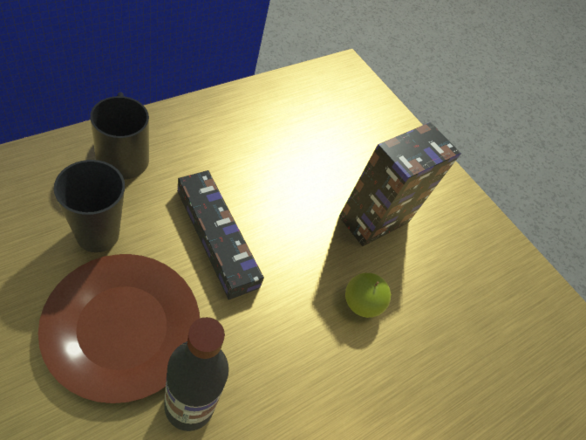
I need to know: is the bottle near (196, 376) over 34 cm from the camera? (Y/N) Y
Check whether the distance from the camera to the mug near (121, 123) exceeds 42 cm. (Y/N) Y
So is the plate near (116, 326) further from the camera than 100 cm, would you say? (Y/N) N
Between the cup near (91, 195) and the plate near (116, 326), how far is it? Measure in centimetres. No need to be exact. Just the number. 18
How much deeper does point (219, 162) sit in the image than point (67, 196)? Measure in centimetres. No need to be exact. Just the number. 18
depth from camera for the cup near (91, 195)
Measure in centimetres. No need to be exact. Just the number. 67
